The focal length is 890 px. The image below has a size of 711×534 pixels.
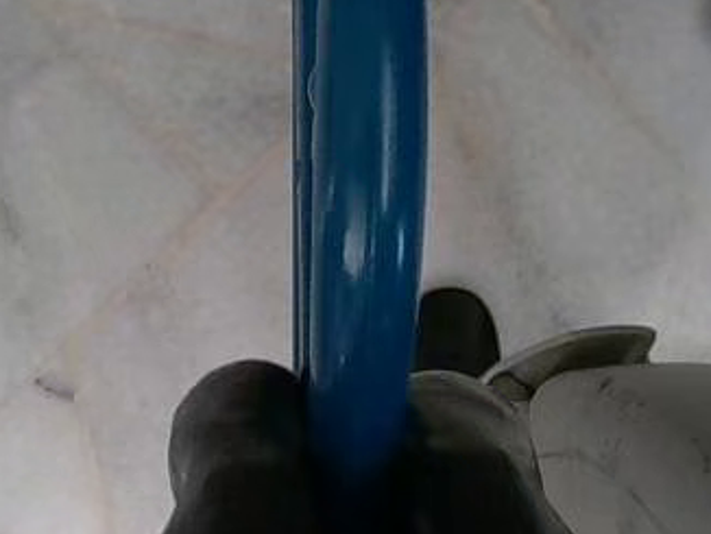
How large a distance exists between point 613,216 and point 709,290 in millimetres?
81

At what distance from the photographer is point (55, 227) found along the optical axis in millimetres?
623

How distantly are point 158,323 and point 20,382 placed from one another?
11.3 centimetres

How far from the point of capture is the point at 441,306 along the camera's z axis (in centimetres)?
61.2

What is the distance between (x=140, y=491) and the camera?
624 mm

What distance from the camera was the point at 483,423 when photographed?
7.8 cm

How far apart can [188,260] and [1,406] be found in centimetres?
17.8

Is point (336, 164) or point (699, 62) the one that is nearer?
point (336, 164)

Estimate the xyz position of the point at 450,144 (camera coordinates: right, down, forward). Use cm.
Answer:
(6.3, -8.0, 61.6)

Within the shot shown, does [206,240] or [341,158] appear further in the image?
[206,240]

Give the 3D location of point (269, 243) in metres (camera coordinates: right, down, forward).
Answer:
(-0.060, -0.016, 0.619)

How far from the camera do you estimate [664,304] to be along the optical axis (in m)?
0.614

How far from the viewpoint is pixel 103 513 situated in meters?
0.624

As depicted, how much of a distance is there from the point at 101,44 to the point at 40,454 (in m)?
0.296

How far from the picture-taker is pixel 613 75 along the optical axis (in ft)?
2.017

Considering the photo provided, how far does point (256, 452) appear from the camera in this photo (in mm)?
72

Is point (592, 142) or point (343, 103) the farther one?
point (592, 142)

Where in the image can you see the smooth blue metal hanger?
[365, 173]
